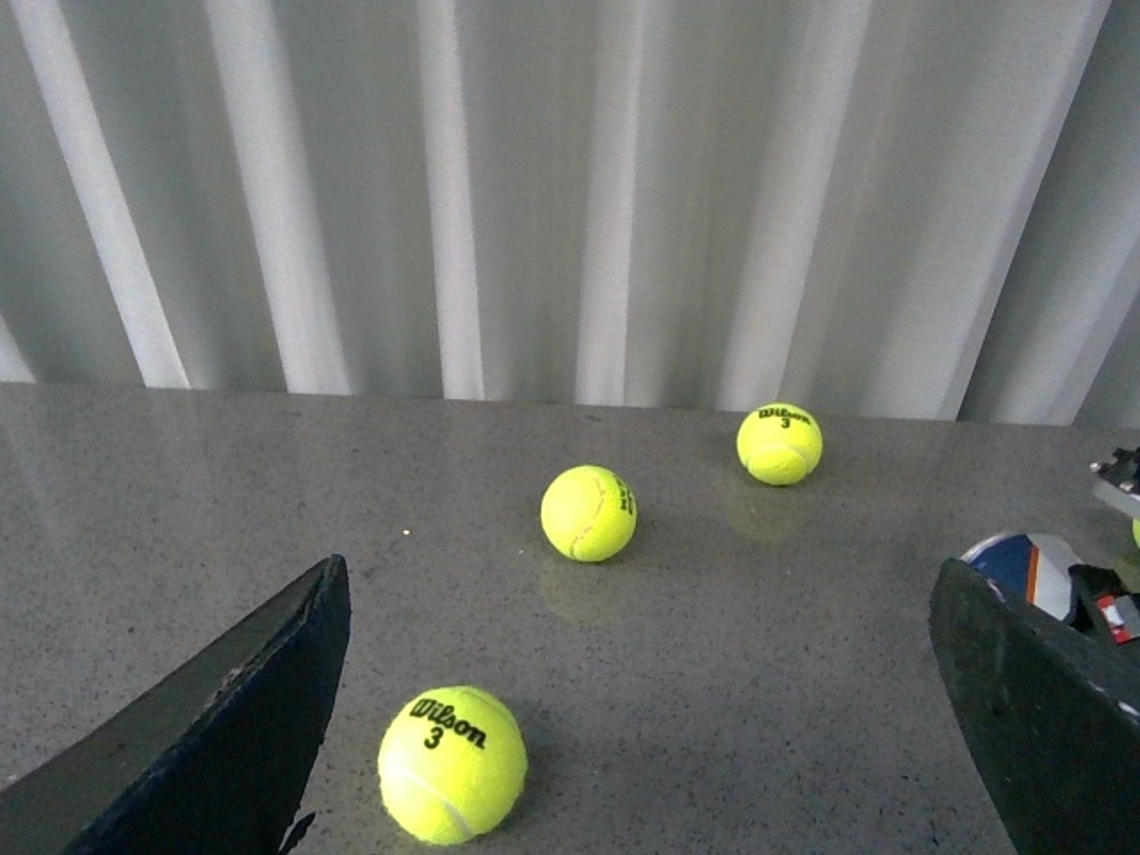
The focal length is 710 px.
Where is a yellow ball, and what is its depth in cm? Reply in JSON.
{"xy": [453, 752], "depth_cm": 31.1}
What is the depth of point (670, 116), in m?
0.566
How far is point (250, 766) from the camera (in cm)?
7.5
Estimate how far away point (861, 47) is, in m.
0.537
